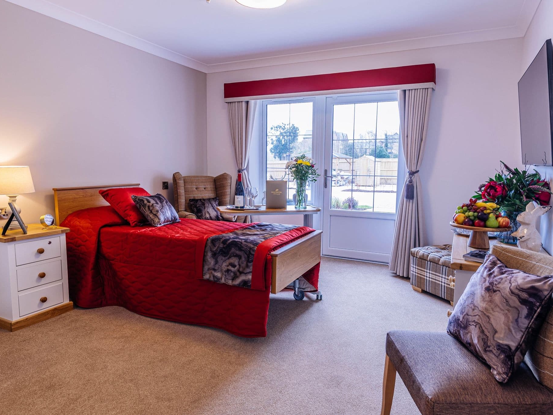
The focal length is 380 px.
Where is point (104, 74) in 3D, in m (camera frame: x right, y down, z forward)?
(-1.74, -1.34, 3.83)

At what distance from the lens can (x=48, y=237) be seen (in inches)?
117

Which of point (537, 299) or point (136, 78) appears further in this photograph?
point (136, 78)

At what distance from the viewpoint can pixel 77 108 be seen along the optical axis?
358 centimetres

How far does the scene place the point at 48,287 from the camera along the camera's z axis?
118 inches

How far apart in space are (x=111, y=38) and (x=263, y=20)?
159 cm

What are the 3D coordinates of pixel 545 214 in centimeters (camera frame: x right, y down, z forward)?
(181, 5, 252)

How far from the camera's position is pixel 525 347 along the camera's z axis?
1.34 meters

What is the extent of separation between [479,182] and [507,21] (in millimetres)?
1550

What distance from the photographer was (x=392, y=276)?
416cm

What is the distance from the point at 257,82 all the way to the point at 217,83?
26.6 inches

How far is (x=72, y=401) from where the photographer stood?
198cm

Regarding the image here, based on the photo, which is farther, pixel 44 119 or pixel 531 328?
pixel 44 119

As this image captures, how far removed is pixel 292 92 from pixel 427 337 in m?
3.65

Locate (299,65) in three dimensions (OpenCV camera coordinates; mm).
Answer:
(290, -1764, 4674)

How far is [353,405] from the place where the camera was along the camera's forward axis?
1973 millimetres

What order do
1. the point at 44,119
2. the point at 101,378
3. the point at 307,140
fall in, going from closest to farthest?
the point at 101,378 < the point at 44,119 < the point at 307,140

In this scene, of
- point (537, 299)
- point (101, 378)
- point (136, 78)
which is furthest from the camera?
point (136, 78)

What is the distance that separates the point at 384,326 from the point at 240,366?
122 centimetres

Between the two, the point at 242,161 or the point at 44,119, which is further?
the point at 242,161

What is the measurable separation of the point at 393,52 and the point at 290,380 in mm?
3591

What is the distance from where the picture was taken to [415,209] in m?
4.10

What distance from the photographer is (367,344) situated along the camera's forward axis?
2636mm
